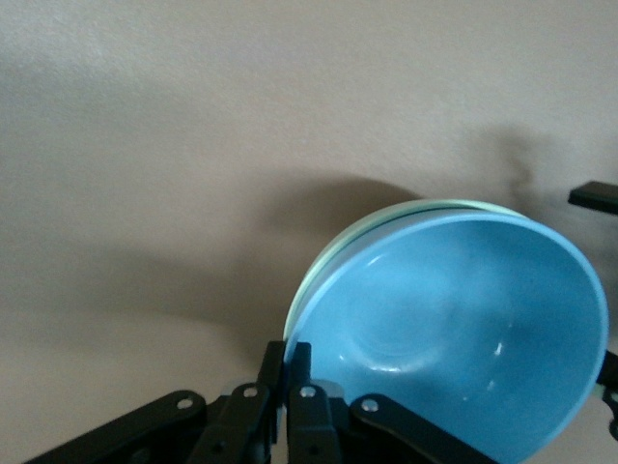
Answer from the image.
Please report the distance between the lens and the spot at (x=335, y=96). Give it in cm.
The camera is 18.2 cm from the spot at (x=335, y=96).
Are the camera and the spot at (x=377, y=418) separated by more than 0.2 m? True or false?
False.
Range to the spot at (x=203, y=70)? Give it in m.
I'd estimate 0.173 m.
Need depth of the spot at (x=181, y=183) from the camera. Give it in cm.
The camera is 18.5 cm from the spot at (x=181, y=183).
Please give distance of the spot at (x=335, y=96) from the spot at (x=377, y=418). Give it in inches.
roughly 5.6 in
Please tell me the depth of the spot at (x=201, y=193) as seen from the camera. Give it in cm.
Depth: 18.7 cm.
